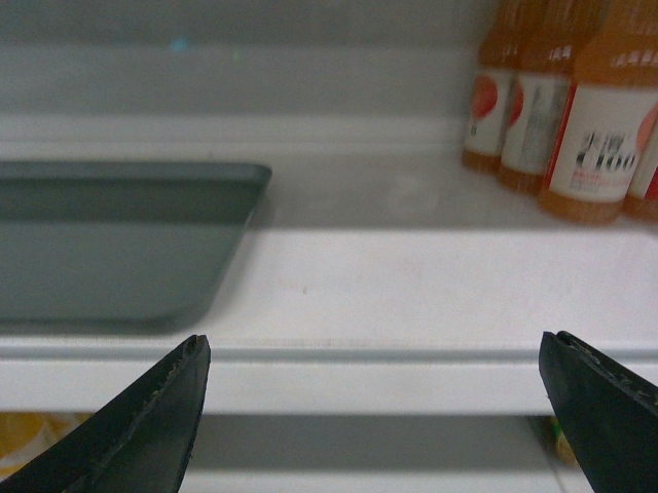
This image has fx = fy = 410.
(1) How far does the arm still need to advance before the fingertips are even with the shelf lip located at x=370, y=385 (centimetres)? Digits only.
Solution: 7.5
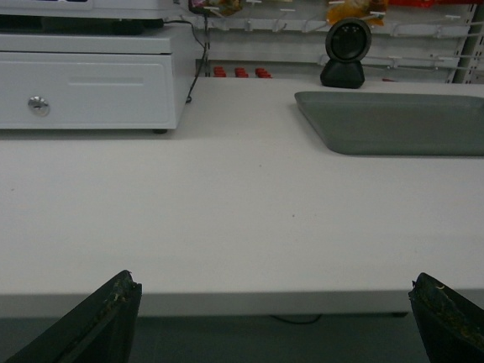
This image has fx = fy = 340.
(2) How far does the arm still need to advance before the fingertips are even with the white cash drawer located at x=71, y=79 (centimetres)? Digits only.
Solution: 33.1
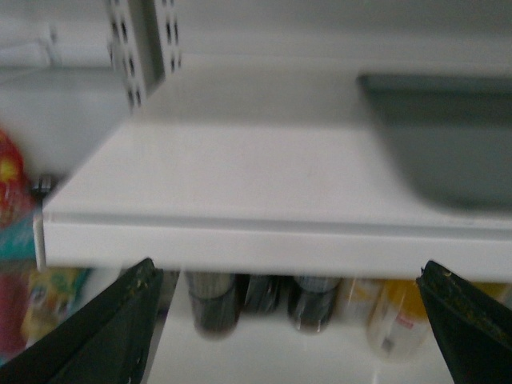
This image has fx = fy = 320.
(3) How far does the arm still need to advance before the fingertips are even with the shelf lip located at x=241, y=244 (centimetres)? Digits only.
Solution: 8.8
